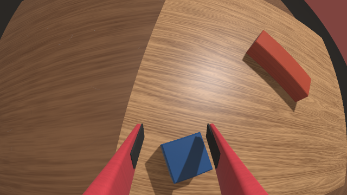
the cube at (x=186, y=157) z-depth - 11 cm
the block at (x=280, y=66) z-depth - 17 cm
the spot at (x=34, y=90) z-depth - 14 cm
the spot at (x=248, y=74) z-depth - 19 cm
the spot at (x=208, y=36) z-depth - 20 cm
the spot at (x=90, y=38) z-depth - 18 cm
